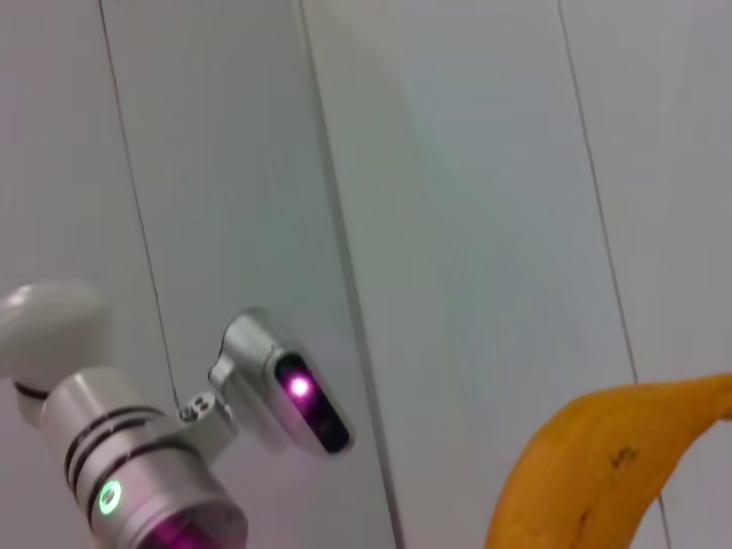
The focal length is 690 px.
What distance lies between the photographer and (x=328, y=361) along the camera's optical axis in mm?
1370

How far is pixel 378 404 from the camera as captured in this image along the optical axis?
1317 millimetres

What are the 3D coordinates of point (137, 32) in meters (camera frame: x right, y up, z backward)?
(-0.458, 0.474, -1.356)

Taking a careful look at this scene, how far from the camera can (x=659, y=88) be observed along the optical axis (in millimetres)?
501

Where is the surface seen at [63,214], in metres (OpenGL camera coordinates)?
(-0.584, 0.118, -1.316)

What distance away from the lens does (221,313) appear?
1347 mm

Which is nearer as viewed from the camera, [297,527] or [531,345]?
[531,345]

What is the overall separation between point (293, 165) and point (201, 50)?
11.20 inches

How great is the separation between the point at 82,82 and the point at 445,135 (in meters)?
0.835

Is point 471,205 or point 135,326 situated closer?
point 471,205

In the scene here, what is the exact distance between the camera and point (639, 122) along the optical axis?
52.6 cm

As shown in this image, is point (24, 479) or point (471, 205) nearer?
point (471, 205)

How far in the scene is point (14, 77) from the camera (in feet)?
4.320

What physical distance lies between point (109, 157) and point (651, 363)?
3.622 feet

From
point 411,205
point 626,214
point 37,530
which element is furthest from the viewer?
point 37,530

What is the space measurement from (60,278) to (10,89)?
368 mm

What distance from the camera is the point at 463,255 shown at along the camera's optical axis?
84.9cm

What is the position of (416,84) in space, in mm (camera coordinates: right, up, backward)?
(55, 249, -895)

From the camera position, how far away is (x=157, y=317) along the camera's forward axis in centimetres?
132.9

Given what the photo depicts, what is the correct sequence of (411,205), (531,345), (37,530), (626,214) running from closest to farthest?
(626,214), (531,345), (411,205), (37,530)

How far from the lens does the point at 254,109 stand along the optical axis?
1377 millimetres

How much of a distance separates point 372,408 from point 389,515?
8.50 inches

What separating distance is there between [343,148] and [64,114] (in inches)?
21.45
